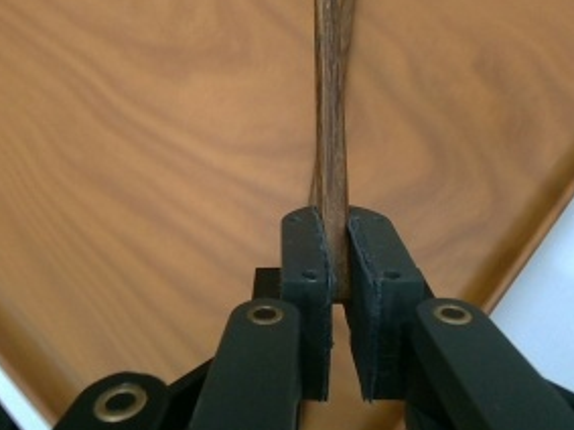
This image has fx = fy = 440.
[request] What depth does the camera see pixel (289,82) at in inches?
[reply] 6.8 in
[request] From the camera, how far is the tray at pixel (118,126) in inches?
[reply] 6.9 in
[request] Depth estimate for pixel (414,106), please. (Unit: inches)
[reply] 6.4 in
